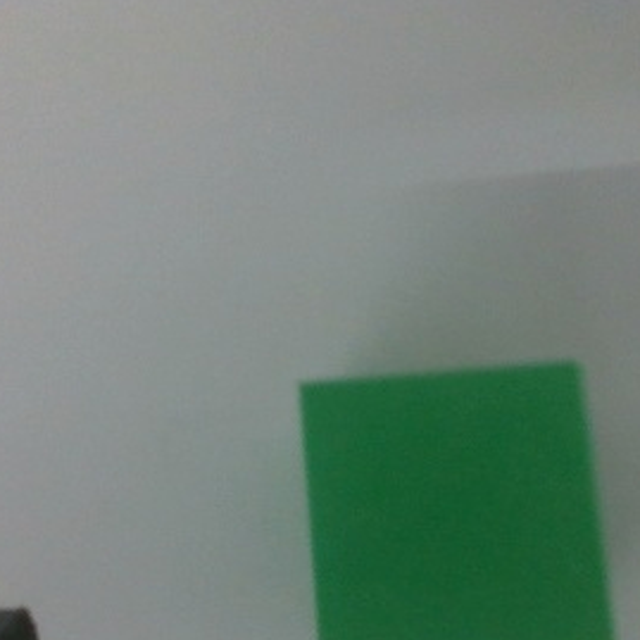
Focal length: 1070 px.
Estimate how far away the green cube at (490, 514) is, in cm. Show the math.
Actual size ≈ 5.0 cm
Edge pixels: (312, 528), (595, 507)
Apparent size = √((595 − 312)² + (528 − 507)²) = 284 px
Distance = focal length × actual size ÷ apparent size = 1070 × 5.0 ÷ 284 = 18.8 cm
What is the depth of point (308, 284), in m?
0.242
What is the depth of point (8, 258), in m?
0.245
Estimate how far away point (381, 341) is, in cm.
24.0
